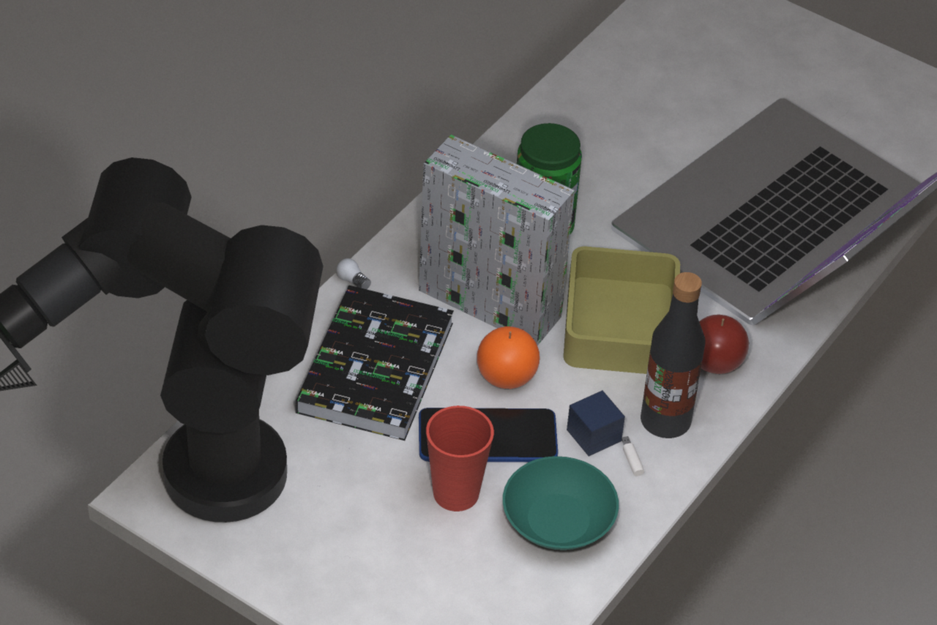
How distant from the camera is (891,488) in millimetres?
3585

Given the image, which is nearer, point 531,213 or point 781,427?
point 531,213

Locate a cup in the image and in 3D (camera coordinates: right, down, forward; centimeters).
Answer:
(458, 455), at (-1.1, 15.5, 249.6)

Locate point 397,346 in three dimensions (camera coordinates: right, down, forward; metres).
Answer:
(-0.084, 0.040, 2.717)

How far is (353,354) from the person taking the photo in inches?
106.51

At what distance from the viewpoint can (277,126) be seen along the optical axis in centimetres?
409.3

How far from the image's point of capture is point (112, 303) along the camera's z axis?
3784mm

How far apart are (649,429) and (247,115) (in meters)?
1.637

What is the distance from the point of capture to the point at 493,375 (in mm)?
2673

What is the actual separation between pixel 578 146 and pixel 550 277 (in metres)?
0.192

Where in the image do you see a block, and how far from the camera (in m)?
(595, 423), 2.618 m

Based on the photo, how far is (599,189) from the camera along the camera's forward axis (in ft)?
9.672

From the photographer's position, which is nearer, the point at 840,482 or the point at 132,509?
the point at 132,509

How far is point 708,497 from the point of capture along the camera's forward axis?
3558mm

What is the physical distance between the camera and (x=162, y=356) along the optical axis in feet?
12.168

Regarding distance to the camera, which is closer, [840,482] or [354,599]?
[354,599]

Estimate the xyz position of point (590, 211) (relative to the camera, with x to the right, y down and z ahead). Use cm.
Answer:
(15.5, -12.8, 292.0)

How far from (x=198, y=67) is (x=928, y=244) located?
134.7 centimetres

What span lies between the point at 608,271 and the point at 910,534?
0.946 m
